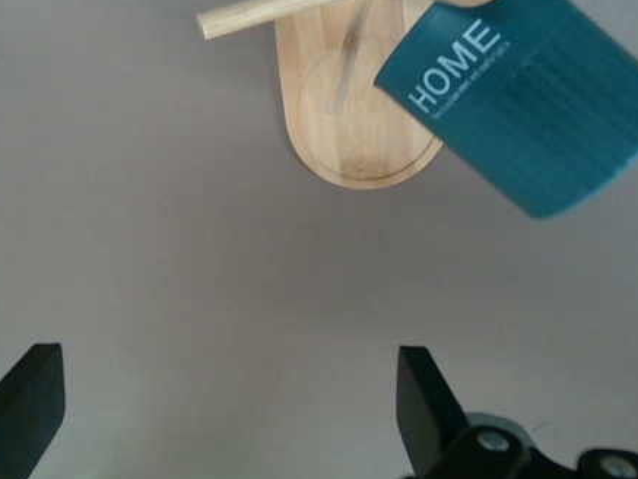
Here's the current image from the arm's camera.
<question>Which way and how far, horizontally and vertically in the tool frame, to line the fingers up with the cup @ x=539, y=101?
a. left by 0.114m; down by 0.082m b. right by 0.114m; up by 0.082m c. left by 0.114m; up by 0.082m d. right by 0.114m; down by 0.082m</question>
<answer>b</answer>
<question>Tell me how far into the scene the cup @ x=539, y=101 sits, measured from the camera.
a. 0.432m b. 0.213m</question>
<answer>b</answer>
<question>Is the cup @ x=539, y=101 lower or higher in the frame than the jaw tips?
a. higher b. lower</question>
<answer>a</answer>
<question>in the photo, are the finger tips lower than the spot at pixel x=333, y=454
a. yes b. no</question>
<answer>b</answer>
